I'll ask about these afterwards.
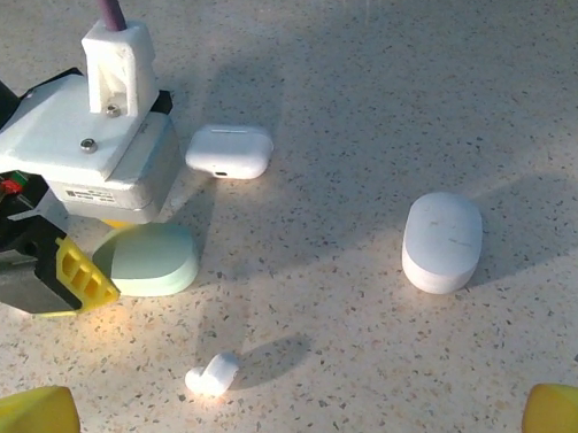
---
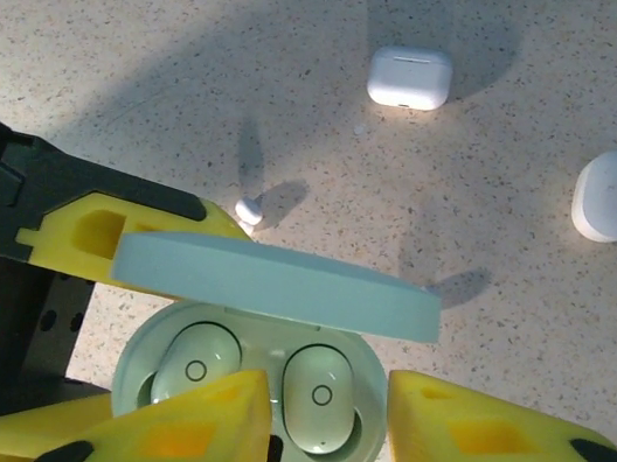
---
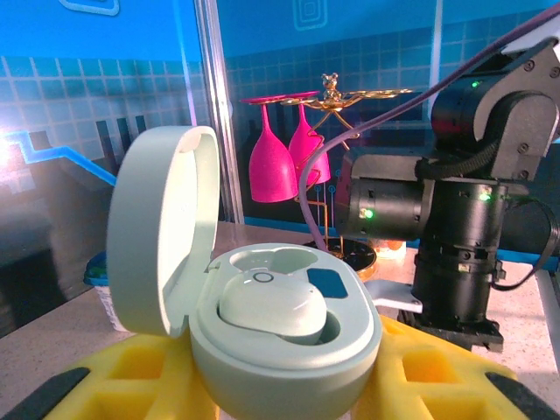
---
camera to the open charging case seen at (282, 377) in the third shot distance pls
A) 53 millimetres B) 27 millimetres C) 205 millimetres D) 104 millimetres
A
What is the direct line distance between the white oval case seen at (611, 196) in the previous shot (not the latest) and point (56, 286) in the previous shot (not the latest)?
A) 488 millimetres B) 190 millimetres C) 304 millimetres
C
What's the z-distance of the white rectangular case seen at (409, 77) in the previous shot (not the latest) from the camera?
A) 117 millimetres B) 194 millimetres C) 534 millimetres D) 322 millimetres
D
